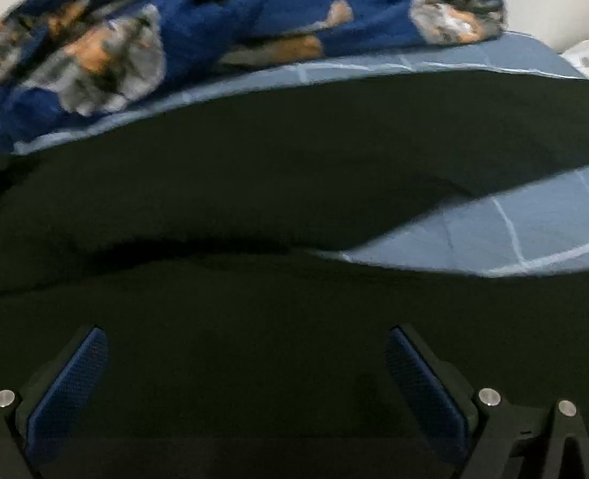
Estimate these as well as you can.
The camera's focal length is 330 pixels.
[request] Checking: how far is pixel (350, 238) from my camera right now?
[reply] Around 0.209 m.
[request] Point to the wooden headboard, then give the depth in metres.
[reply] No wooden headboard in view.
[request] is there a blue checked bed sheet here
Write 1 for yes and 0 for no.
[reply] 1
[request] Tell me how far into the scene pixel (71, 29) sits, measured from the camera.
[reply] Around 0.266 m.
